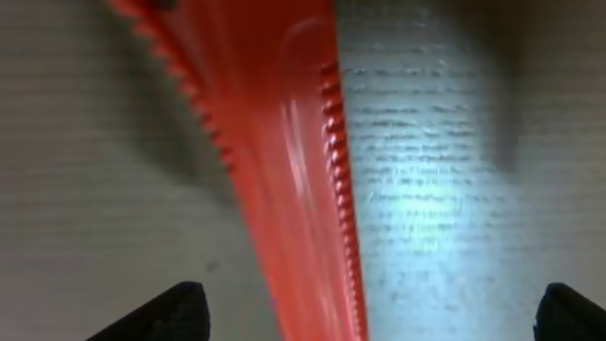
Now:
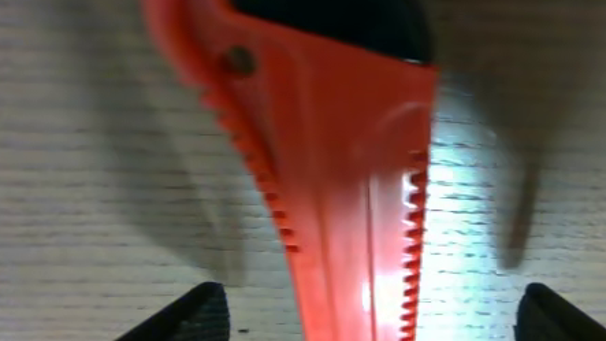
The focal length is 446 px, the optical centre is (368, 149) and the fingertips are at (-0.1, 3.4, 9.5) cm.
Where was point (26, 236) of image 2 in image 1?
[26, 156]
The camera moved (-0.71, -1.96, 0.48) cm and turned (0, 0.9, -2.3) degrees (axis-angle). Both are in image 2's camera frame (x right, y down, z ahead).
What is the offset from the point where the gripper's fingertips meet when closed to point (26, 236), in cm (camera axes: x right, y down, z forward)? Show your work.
Match in image 1: (26, 156)
Lens distortion: small
With the camera's turn undone = (26, 156) rotated by (0, -0.9, 2.3) degrees = (15, 142)
Shift in y = 142 - 236 = -94 px
Pixels from centre = 142 - 149 = -7 px
Depth = (focal length · move down - pixels from centre · move ahead) / shift = (446 · (-1.96) - (-7) · 0.48) / (-94) = (-874.16 - (-3.36)) / (-94) = -870.8 / (-94) = 9.3 cm
Right of the camera = (x - centre x) · depth / focal length = (26 - 368) · 9.3 / 446 = -7.1 cm
Down from the camera = (y - centre y) · depth / focal length = (236 - 149) · 9.3 / 446 = 1.8 cm
Offset = (right, down, depth) - fingertips = (-7.1, 1.8, 9.3) - (-0.1, 3.4, 9.5) = (-7.0, -1.6, -0.2) cm
Between the fingers? no
